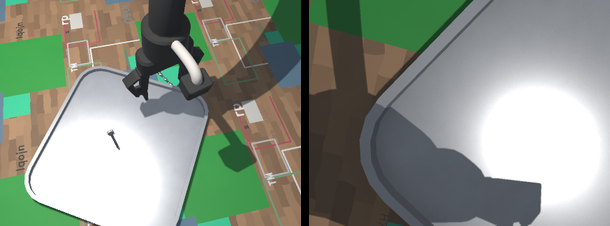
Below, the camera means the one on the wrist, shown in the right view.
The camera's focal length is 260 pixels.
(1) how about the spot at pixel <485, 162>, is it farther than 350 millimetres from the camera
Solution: No
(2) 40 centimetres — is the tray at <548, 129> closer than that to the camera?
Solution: Yes
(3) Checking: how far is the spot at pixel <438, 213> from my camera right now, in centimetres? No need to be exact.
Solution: Approximately 17 centimetres
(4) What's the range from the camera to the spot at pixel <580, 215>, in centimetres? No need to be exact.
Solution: Approximately 17 centimetres
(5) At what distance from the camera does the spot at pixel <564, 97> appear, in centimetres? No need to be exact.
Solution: Approximately 16 centimetres
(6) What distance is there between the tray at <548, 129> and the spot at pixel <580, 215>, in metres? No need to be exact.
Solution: Approximately 0.06 metres
